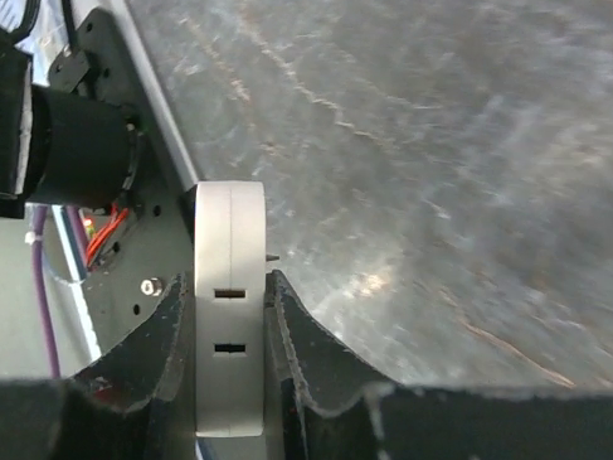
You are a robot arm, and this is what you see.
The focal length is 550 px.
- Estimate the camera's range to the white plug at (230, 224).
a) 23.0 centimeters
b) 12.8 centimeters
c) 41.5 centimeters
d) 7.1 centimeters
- b
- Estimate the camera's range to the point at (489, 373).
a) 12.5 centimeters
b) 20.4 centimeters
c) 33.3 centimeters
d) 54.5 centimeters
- b
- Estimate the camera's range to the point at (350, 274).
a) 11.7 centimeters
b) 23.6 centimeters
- b
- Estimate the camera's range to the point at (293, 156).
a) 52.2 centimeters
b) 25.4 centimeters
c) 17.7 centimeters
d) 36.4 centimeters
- b
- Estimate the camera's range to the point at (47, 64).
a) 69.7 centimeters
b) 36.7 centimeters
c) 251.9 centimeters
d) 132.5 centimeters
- b
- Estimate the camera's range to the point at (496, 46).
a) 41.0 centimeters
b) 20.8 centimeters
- b
